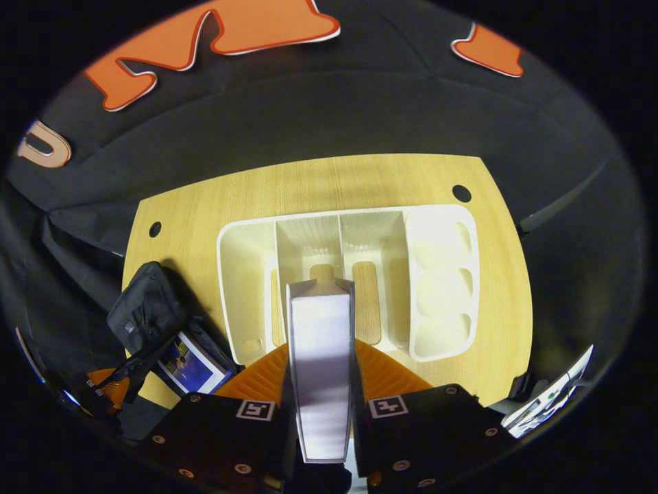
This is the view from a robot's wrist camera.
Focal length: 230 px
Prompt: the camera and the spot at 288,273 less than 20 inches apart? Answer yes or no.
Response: Yes.

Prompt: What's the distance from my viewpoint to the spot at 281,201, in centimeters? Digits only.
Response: 48.6

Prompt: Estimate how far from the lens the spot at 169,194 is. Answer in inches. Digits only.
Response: 21.3

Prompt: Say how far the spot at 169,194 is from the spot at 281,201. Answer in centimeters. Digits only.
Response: 40.2

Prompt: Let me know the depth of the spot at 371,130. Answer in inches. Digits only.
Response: 14.1

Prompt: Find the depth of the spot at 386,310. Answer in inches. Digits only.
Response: 15.1

